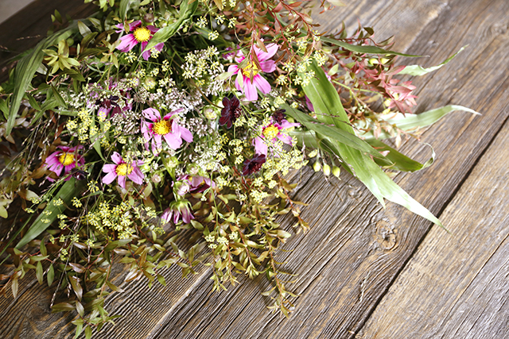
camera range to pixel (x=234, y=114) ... 55.3 cm
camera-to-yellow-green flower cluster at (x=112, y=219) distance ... 57.4 cm
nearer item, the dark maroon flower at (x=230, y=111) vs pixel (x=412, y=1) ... The dark maroon flower at (x=230, y=111)
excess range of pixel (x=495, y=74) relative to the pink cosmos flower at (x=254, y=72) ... 24.0 cm
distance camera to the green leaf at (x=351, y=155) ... 58.6 cm
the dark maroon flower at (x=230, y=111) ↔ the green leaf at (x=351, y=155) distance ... 16.4 cm
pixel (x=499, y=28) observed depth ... 81.0 cm
